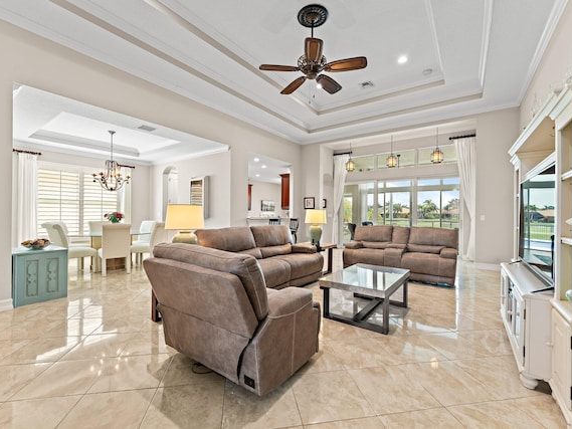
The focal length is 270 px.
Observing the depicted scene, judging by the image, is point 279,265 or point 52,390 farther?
point 279,265

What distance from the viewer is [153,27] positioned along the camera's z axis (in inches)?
129

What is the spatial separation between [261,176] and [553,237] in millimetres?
10296

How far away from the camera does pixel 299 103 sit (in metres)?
5.66

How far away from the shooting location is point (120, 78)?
12.9ft

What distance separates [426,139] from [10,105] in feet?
26.1

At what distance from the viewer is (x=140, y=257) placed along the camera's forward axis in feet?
20.4

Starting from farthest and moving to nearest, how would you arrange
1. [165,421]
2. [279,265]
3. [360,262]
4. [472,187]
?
[472,187] → [360,262] → [279,265] → [165,421]

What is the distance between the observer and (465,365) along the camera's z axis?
2.06 m

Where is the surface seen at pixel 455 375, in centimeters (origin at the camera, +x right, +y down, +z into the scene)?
(121, 115, 193)

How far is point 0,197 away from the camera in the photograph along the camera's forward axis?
299 centimetres

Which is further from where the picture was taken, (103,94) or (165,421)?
(103,94)

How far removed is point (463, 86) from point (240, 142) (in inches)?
175

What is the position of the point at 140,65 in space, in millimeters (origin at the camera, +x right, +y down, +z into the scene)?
(-2115, -2158, 3925)

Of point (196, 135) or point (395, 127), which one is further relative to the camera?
point (395, 127)

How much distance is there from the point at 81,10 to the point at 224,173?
3.56 m

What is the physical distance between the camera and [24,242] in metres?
3.44

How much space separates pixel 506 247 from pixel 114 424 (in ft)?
21.1

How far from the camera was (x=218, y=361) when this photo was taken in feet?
5.72

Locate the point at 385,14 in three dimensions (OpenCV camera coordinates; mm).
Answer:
(1197, -2407, 3262)

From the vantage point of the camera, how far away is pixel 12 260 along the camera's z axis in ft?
10.3

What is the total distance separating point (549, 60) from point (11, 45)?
6.28 metres

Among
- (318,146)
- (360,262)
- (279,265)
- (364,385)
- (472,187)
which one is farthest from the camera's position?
(318,146)
